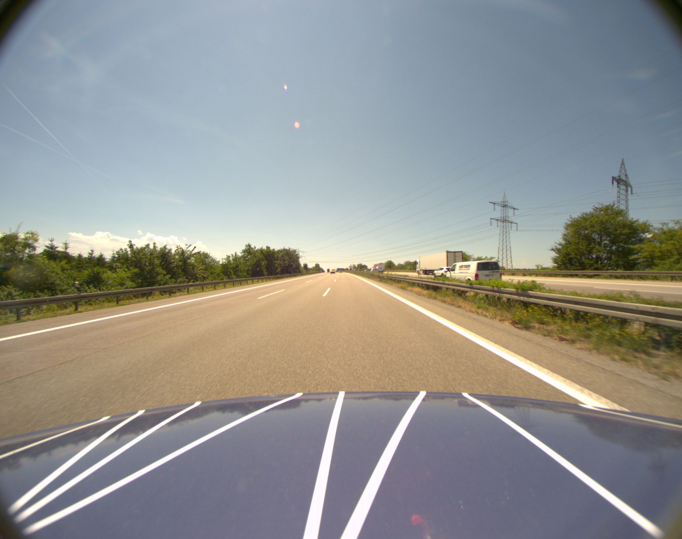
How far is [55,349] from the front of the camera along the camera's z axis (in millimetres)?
5721

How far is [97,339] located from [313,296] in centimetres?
964

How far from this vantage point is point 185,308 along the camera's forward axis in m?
11.7

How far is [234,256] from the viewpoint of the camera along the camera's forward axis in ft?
130

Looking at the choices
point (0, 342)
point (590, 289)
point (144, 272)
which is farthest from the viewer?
point (144, 272)

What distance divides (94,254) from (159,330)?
54982 mm

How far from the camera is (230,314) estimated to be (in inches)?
377

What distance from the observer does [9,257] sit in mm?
13267

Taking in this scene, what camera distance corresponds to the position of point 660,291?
12727 millimetres

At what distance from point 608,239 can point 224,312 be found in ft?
137

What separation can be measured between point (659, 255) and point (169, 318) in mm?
36426

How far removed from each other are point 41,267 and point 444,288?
2271 cm

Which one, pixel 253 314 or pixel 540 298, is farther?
pixel 253 314

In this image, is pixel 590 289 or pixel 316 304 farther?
pixel 590 289

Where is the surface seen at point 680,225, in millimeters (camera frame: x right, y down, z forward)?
(28740, -3948, 20332)

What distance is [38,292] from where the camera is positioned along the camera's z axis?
13.5 m

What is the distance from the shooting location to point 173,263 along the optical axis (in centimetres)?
2241

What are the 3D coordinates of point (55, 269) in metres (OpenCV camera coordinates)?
(-17.54, -0.14, 14.67)

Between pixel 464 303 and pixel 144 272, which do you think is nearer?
pixel 464 303

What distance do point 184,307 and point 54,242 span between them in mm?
24949

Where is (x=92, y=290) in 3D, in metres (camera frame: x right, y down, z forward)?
(-16.17, 1.19, 15.49)

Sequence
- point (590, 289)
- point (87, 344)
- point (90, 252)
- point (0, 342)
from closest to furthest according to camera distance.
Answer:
point (87, 344), point (0, 342), point (590, 289), point (90, 252)

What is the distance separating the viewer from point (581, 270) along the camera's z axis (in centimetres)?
2674
